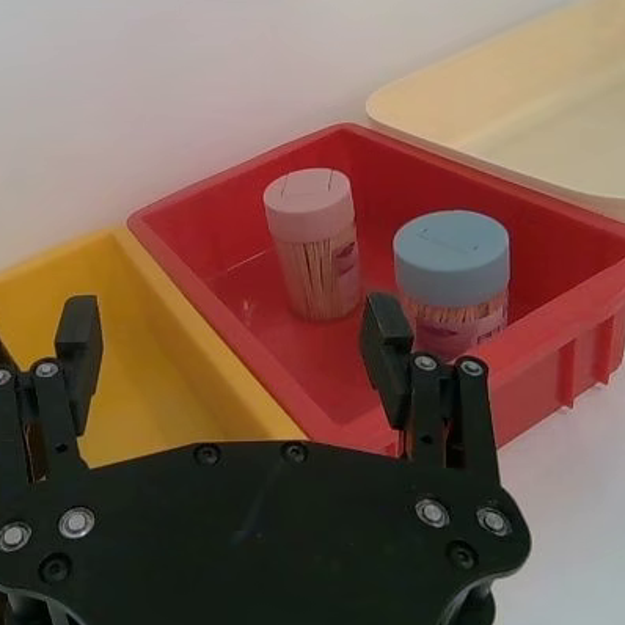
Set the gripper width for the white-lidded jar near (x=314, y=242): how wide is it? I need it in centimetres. Approximately 4.7 centimetres.
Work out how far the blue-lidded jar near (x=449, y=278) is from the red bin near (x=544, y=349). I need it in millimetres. Estimated: 46 millimetres.
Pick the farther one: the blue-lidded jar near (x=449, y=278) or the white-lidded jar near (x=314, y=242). The white-lidded jar is the farther one.
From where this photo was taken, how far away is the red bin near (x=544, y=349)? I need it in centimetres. Roughly 24.0 centimetres from the viewpoint.
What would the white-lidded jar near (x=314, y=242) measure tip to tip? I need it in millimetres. Probably 91 millimetres.
